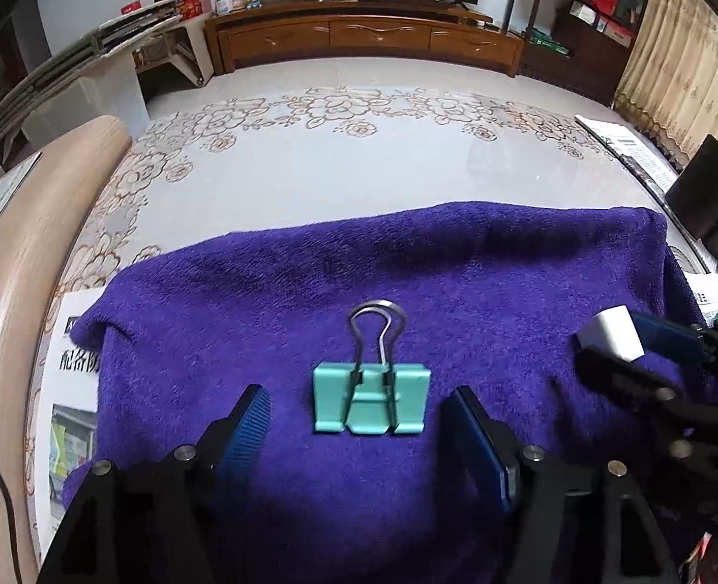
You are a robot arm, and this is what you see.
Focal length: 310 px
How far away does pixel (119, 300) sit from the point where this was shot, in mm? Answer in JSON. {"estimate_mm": 101}
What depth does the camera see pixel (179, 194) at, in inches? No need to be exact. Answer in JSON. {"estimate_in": 8}
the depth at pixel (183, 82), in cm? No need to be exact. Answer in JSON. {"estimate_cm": 131}
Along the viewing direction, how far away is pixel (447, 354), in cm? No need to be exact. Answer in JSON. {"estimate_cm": 13}
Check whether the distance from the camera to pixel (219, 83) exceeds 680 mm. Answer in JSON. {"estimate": true}
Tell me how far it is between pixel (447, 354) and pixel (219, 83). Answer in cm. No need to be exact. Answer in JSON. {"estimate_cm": 181}
